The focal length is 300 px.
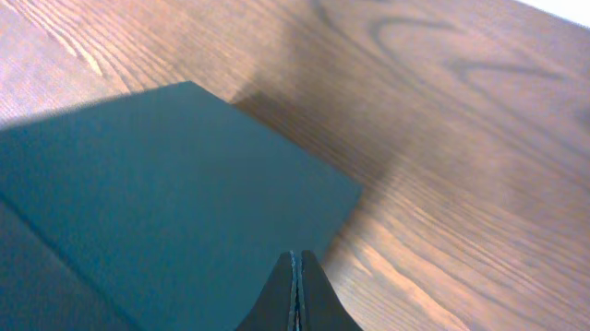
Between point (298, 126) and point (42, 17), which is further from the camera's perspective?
point (42, 17)

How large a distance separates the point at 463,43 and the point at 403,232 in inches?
8.79

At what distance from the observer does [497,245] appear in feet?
0.971

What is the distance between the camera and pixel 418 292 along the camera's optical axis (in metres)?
0.302

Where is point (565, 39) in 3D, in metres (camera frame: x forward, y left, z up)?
(0.317, -0.287, 0.134)

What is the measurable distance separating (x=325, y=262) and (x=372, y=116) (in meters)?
0.171

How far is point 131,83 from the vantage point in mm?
415

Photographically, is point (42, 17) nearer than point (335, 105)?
No

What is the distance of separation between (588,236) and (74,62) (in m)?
0.666

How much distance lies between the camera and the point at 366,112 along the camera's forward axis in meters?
0.344

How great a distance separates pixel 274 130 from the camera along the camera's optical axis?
0.361 metres

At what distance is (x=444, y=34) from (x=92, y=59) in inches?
18.92

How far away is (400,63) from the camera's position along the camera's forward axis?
346 millimetres

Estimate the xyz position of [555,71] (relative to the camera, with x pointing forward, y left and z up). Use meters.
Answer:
(0.313, -0.274, 0.099)

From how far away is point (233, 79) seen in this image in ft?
1.261

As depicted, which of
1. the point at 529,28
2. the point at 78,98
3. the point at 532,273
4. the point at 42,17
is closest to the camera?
the point at 532,273

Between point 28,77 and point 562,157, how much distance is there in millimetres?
708

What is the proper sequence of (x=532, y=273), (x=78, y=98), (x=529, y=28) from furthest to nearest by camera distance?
1. (x=78, y=98)
2. (x=529, y=28)
3. (x=532, y=273)

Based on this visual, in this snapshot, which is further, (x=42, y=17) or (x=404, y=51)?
(x=42, y=17)

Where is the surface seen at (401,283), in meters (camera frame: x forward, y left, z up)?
(0.307, -0.109, -0.121)

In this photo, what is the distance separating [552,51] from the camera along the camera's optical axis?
317 mm

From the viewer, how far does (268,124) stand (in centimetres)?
36.5

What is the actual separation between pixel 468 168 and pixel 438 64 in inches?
4.81
